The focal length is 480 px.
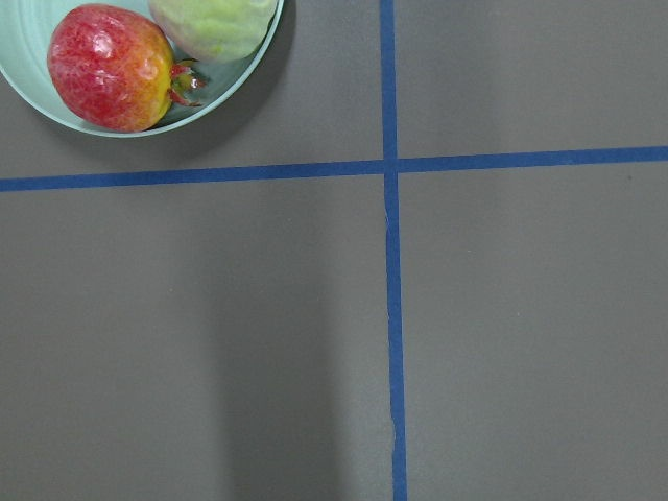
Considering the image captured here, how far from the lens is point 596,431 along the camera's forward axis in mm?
341

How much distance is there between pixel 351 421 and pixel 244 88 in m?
0.259

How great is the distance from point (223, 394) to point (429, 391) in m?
0.153

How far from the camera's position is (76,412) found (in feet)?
1.229

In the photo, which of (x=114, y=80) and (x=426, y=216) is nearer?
(x=114, y=80)

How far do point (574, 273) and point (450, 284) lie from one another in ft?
0.284

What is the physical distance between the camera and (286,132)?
35.5 cm

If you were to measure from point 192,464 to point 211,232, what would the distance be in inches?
7.02

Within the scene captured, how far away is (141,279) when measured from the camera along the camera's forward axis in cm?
36.8

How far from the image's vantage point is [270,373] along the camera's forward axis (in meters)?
0.360

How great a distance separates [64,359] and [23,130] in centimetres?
18.1

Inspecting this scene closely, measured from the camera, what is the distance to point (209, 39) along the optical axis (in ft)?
0.971

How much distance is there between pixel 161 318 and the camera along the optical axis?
0.367 meters

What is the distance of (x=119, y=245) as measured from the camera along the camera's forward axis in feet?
1.211

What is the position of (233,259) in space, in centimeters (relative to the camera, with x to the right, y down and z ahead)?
(-7.6, 0.8, 36.1)

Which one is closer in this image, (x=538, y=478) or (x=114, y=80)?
(x=114, y=80)

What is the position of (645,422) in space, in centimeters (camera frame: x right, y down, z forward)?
(21.9, 12.2, 33.8)

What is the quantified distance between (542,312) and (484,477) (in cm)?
12.7

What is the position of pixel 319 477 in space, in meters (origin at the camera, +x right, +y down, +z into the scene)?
(-0.011, 0.171, 0.359)

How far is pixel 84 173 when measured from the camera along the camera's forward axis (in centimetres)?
37.1
